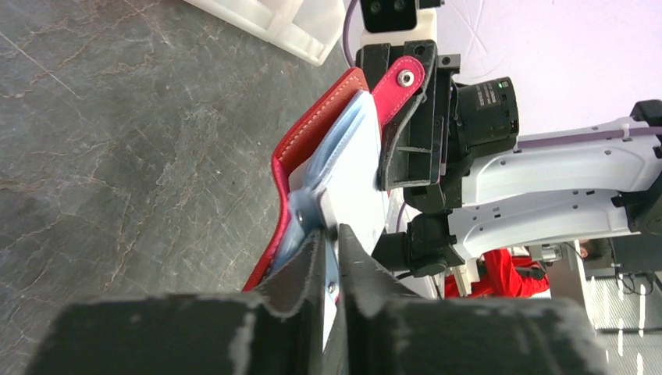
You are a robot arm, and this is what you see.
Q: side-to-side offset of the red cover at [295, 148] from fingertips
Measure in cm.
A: Left: 1.5 cm
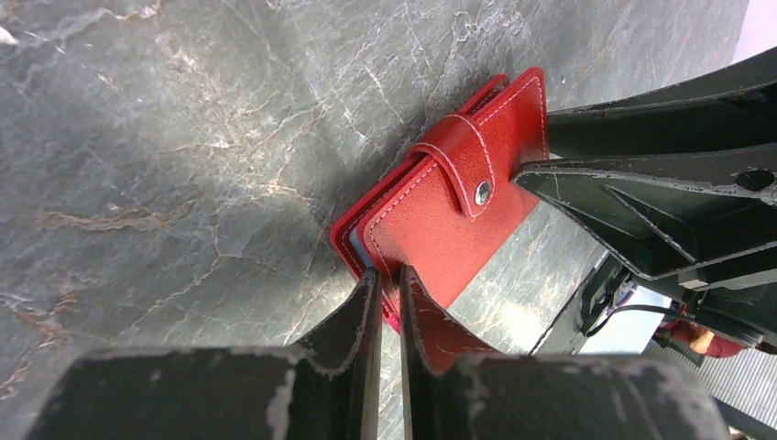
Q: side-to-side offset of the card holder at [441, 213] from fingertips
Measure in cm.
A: Right: 1.9 cm
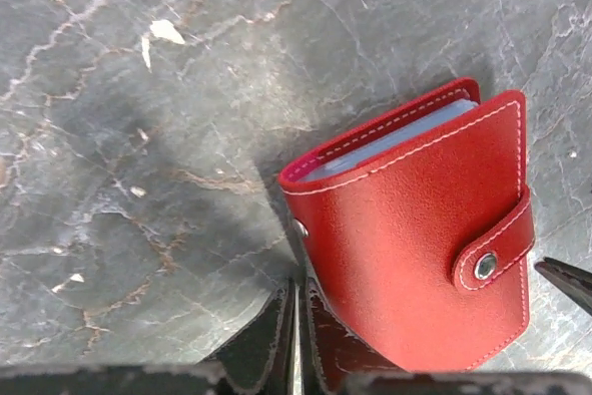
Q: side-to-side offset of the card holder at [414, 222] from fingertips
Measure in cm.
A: Right: 3.6 cm
